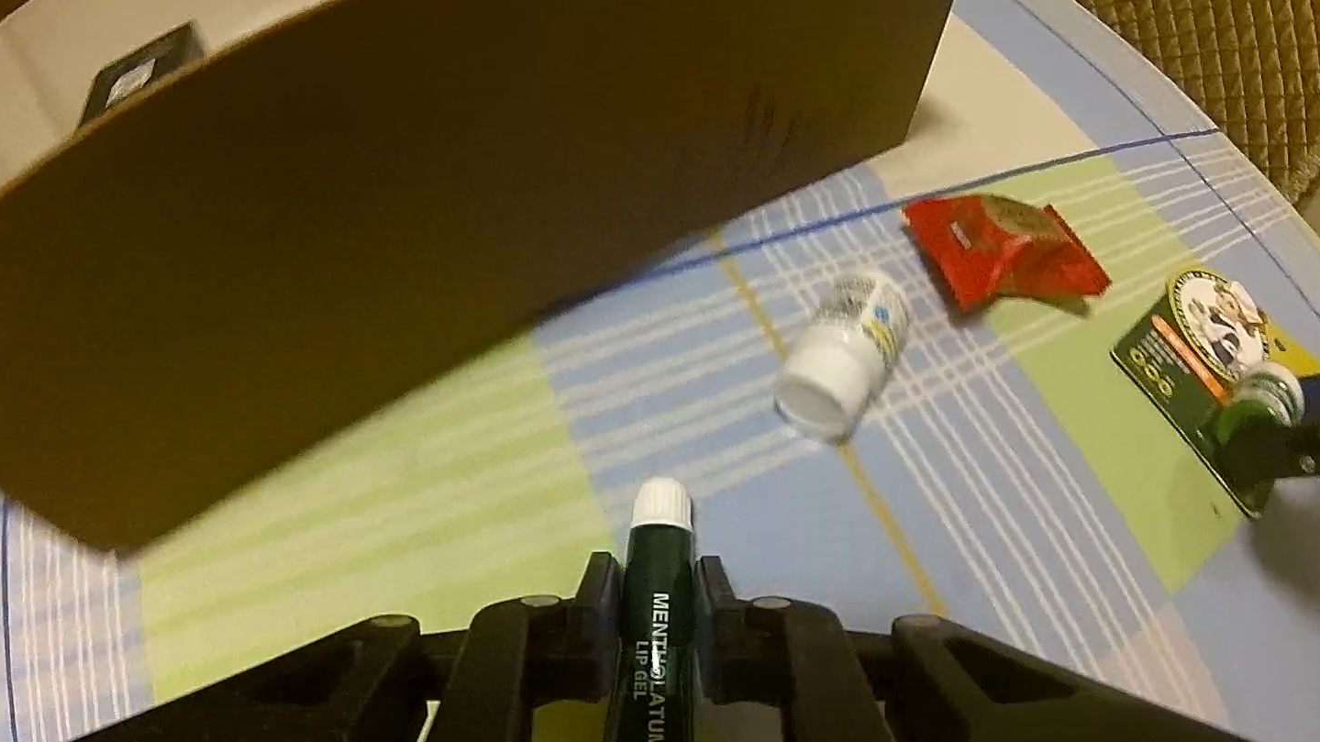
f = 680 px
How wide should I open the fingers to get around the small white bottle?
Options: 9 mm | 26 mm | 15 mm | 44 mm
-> 26 mm
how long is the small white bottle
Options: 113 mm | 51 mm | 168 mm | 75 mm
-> 51 mm
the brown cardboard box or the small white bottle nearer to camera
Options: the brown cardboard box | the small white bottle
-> the brown cardboard box
